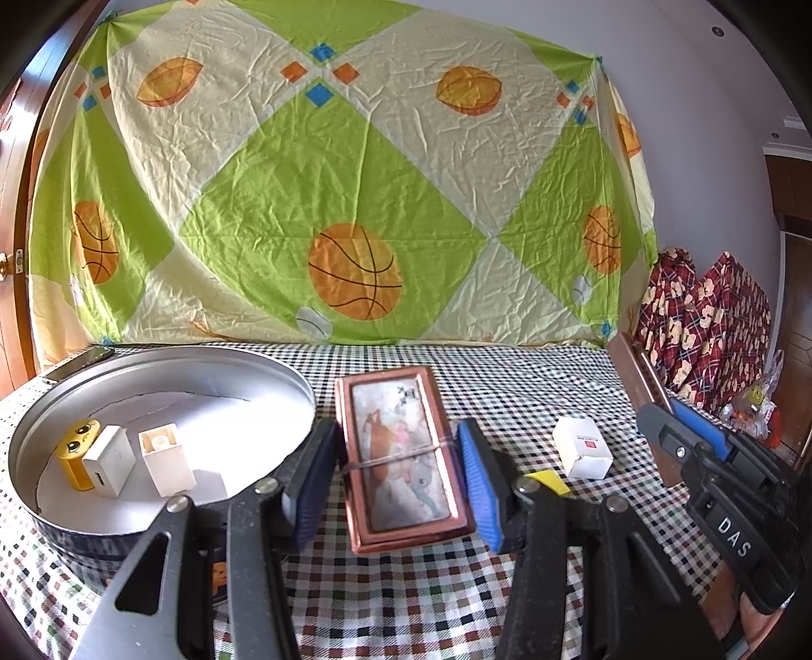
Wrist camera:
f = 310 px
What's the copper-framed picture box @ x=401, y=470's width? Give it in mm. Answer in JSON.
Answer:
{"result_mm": 41}
